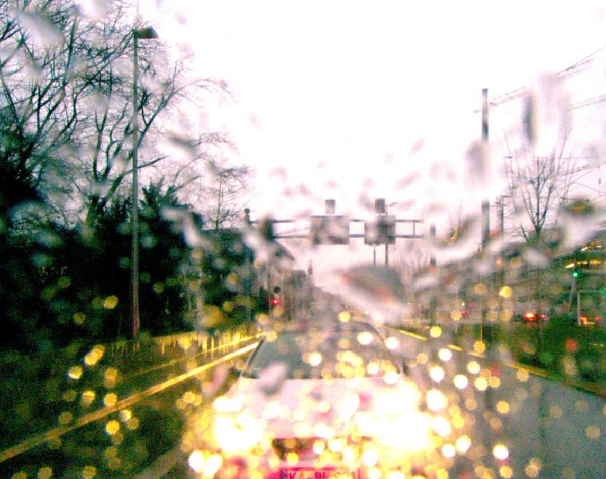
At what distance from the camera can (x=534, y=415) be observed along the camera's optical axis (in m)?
6.67

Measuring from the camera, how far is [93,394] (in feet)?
29.8

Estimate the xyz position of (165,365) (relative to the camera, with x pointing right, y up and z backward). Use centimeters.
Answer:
(-365, -340, -1275)

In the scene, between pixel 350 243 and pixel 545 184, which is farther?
pixel 350 243

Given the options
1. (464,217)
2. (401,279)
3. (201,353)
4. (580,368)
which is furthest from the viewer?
(401,279)

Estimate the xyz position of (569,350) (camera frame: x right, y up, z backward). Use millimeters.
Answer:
(8855, -3648, -15036)

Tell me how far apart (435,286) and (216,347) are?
1495 centimetres

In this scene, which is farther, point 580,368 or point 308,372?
point 580,368

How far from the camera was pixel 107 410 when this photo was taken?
782 centimetres

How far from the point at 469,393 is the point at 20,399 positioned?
7.48 m

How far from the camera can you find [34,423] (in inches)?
278

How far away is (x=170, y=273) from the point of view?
21.3m

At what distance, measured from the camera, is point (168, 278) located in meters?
19.9

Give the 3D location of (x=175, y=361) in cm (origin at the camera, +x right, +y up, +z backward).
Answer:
(-362, -353, -1370)

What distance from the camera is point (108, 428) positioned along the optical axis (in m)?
7.23

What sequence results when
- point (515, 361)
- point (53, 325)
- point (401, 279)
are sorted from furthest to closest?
point (401, 279)
point (53, 325)
point (515, 361)

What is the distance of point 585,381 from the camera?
8.60 metres

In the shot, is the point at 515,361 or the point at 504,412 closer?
the point at 504,412

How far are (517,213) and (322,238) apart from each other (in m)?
16.3

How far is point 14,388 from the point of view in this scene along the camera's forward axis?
6.97m

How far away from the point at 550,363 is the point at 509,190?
490 centimetres

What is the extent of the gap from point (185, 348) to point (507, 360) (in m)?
9.45

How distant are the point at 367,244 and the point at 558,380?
2032 cm
